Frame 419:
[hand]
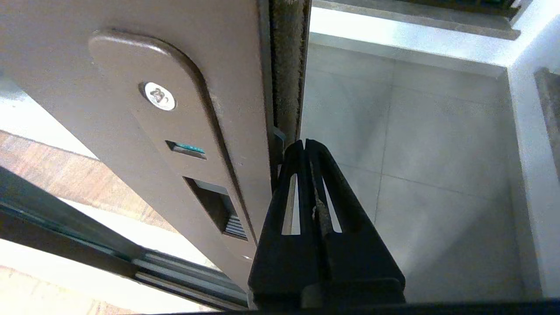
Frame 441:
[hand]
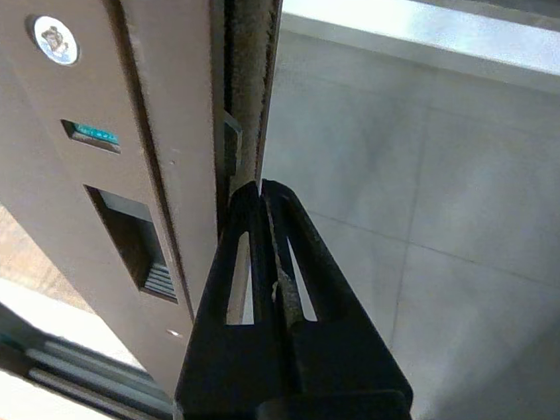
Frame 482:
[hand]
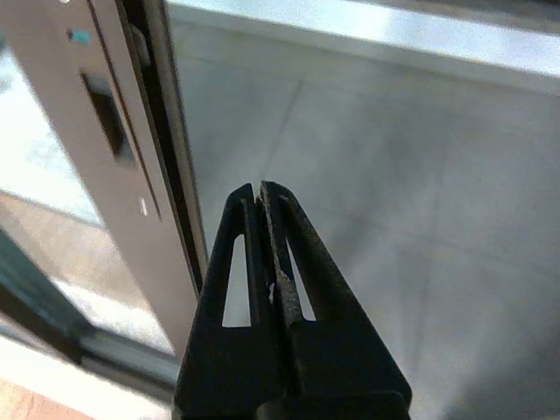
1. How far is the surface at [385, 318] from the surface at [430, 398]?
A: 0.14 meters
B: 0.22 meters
B
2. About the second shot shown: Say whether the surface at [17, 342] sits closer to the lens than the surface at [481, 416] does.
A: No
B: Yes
B
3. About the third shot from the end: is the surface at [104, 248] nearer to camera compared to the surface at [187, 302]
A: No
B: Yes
B
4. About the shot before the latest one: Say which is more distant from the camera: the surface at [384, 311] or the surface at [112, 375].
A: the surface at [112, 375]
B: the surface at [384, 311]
B
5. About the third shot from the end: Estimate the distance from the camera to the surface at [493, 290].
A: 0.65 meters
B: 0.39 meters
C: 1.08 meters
C
